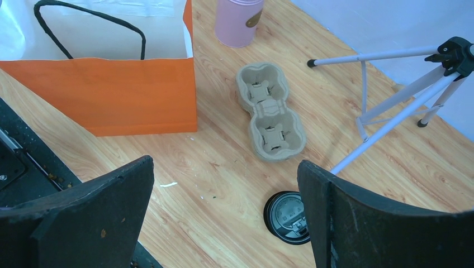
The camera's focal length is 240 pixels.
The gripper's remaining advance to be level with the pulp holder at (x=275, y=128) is 26 centimetres.
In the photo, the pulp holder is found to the right of the gripper.
